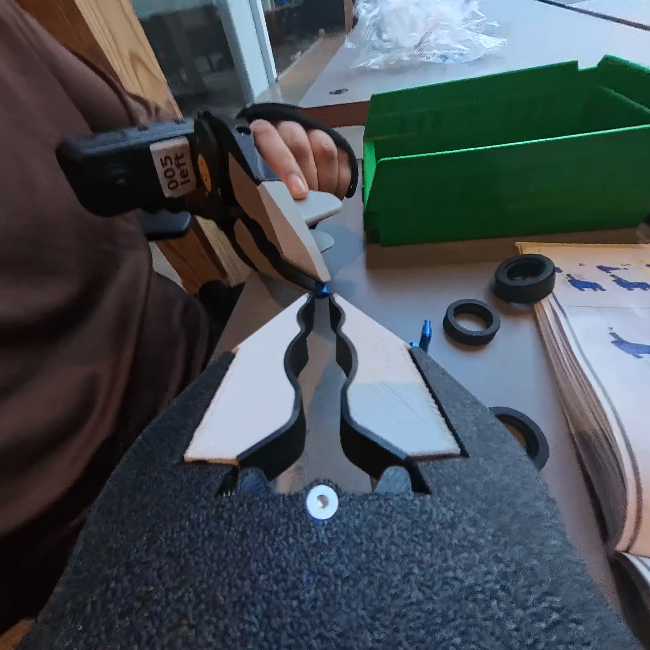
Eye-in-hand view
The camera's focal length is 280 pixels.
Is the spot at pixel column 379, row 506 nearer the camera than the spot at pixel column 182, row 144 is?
Yes.

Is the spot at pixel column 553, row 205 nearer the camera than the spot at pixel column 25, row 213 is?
No.

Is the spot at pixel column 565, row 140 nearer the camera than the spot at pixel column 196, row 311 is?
Yes.

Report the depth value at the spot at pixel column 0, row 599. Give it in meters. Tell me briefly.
Roughly 0.219 metres.

